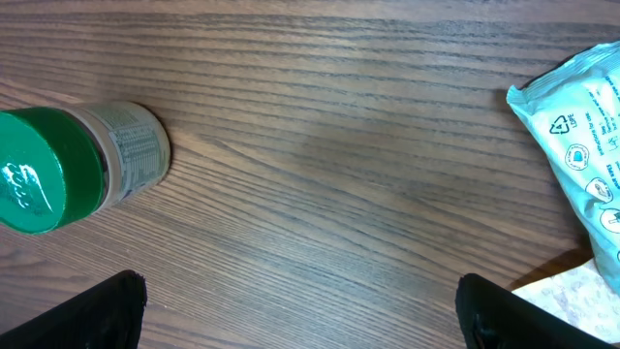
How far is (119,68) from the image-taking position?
0.734 ft

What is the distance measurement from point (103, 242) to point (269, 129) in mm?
190

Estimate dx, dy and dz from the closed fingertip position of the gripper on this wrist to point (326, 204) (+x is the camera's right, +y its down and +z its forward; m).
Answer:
(0.013, -0.014, 0.117)

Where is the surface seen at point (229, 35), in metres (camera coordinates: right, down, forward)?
(-0.049, -0.087, 0.198)

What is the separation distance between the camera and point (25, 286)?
1.037 feet

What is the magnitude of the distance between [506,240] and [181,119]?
0.744 ft

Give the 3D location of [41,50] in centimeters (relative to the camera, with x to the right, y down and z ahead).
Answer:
(-20.2, -9.2, 23.6)

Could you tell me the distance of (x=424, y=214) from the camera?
198mm

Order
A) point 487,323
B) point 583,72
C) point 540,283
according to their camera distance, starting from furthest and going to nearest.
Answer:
1. point 540,283
2. point 583,72
3. point 487,323

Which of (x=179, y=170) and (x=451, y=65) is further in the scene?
(x=179, y=170)

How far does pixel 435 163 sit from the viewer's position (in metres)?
0.188

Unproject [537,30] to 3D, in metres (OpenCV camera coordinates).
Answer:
(0.118, -0.073, 0.159)

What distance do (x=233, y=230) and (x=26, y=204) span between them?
120 mm

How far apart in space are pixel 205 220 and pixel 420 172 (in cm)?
15.9

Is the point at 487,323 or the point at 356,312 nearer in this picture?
the point at 487,323

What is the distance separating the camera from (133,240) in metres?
0.264

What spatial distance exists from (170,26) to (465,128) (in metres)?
0.196

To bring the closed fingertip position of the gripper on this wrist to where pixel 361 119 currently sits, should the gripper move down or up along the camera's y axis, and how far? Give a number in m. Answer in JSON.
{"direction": "up", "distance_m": 0.067}

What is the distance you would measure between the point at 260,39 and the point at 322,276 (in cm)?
16.6

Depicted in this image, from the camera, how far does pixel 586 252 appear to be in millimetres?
180

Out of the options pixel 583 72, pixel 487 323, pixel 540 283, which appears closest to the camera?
pixel 487 323

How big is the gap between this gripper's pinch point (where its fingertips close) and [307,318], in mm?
165

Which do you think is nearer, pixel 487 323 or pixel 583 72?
pixel 487 323

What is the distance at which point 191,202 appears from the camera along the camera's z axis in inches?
9.41

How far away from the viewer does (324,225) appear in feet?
0.712

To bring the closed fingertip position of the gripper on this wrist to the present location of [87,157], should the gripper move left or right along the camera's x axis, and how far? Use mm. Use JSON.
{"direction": "left", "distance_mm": 115}

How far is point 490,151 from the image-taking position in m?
0.179
